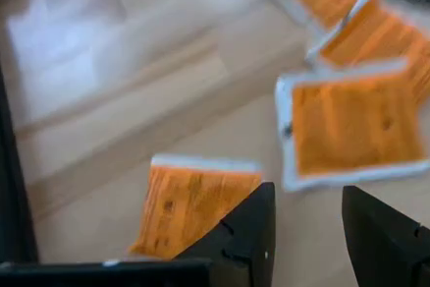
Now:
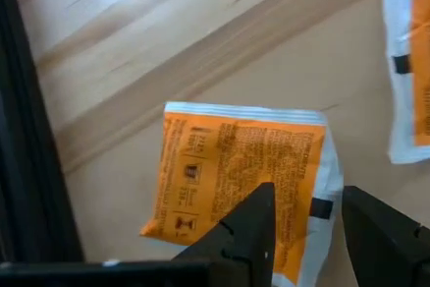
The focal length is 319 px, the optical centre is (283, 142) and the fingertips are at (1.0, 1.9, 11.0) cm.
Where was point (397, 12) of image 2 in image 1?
[283, 103]
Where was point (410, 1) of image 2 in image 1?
[290, 98]
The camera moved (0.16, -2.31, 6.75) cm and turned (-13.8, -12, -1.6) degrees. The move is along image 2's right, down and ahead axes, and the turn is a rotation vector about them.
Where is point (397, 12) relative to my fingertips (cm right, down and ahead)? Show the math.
Match in image 1: (283, 103)
Lens distortion: small
Corrected for the turn = (283, 103) rotated by (13.8, 12, 1.6) degrees = (356, 20)
Parallax in x = 356 − 397 = -41 px
Pixels from centre = 356 − 283 = 73 px
Depth = (focal length × move right − pixels from centre × move ahead) / parallax = (319 × 0.16 − 73 × 6.75) / (-41) = (51.04 − 492.75) / (-41) = -441.71 / (-41) = 10.8 cm
Right of the camera = (x − centre x) × depth / focal length = (397 − 283) × 10.8 / 319 = 3.9 cm
Down from the camera = (y − centre y) × depth / focal length = (12 − 142) × 10.8 / 319 = -4.4 cm
Offset = (right, down, depth) − fingertips = (3.9, -4.4, 10.8) − (1.0, 1.9, 11.0) = (2.9, -6.3, -0.2) cm
Between the fingers? no
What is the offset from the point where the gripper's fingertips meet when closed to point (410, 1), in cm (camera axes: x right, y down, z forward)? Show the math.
Match in image 1: (290, 98)
Lens distortion: small
Corrected for the turn = (290, 98) rotated by (13.8, 12, 1.6) degrees = (364, 14)
Parallax in x = 364 − 410 = -46 px
Pixels from centre = 364 − 283 = 81 px
Depth = (focal length × move right − pixels from centre × move ahead) / parallax = (319 × 0.16 − 81 × 6.75) / (-46) = (51.04 − 546.75) / (-46) = -495.71 / (-46) = 10.8 cm
Right of the camera = (x − centre x) × depth / focal length = (410 − 283) × 10.8 / 319 = 4.3 cm
Down from the camera = (y − centre y) × depth / focal length = (1 − 142) × 10.8 / 319 = -4.8 cm
Offset = (right, down, depth) − fingertips = (4.3, -4.8, 10.8) − (1.0, 1.9, 11.0) = (3.3, -6.7, -0.2) cm
Between the fingers? no
